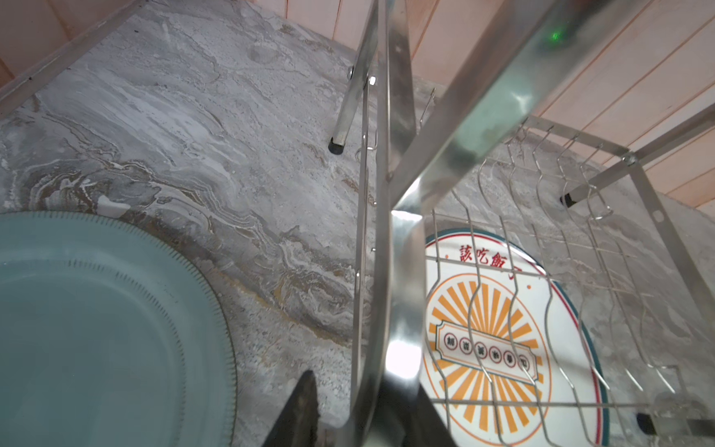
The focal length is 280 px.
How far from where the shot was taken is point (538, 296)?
0.920 ft

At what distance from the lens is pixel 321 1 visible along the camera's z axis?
0.35m

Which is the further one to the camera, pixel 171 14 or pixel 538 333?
pixel 171 14

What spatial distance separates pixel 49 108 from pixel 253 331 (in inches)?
9.19

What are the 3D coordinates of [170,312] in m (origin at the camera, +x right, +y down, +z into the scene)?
(-0.119, 0.053, 0.175)

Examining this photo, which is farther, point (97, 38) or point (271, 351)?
point (97, 38)

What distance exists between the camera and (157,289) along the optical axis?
0.18 m

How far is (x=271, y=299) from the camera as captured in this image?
0.21 metres

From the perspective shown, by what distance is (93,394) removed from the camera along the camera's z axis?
14.9cm

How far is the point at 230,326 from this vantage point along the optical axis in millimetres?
193

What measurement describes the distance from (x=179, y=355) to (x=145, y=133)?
174mm

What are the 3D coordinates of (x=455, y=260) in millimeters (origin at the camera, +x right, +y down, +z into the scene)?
(96, 34, 270)

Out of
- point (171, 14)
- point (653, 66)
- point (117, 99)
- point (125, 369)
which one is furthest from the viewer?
point (653, 66)

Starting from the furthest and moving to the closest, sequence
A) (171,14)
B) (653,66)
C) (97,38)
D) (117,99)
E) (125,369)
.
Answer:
(653,66)
(171,14)
(97,38)
(117,99)
(125,369)

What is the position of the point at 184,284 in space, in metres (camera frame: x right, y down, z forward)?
(-0.112, 0.037, 0.178)

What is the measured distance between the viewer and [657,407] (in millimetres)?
264

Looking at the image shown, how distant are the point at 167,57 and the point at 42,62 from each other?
91mm

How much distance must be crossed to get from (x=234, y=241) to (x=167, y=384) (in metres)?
0.09

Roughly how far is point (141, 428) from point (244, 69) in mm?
298

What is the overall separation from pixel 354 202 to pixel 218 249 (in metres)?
0.12

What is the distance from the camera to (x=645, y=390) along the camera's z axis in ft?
0.88

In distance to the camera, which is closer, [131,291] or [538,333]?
[131,291]

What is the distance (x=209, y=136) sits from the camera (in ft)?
0.82
